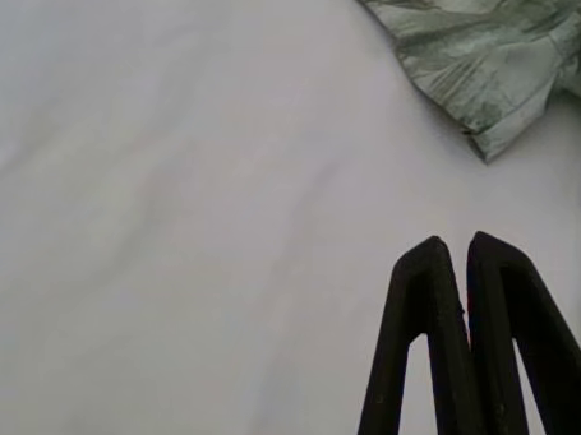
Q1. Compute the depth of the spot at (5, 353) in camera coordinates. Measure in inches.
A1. I'd say 12.1 in.

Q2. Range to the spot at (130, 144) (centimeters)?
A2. Estimated at 36.3 cm.

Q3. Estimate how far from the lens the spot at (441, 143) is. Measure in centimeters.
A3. 35.4 cm from the camera.

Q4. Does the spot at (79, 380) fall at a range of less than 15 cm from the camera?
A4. no

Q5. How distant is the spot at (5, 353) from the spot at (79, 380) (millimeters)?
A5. It comes to 30 mm.

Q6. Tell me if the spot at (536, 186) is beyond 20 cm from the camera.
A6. yes

